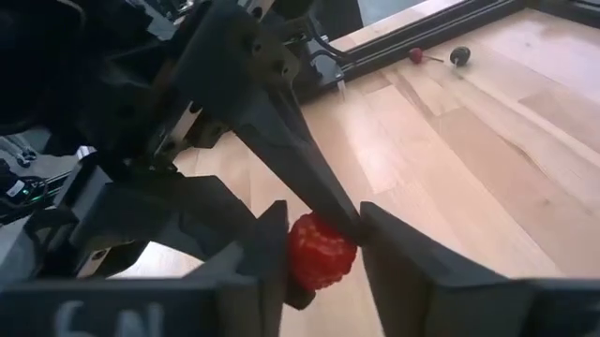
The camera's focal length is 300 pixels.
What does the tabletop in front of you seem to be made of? Light-coloured wood
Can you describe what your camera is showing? Black robotic gripper parts are close to the camera around a bumpy red object, above a light wooden surface with a small red item and a small dark item near a black frame in the background.
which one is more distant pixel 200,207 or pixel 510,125 It would be pixel 510,125.
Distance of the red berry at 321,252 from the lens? About 3.7 inches from the camera.
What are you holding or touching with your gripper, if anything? A bumpy red object that looks like a berry
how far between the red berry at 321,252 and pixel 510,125 They're about 12.7 inches apart.
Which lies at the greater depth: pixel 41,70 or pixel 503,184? Pixel 503,184 is the more distant one.
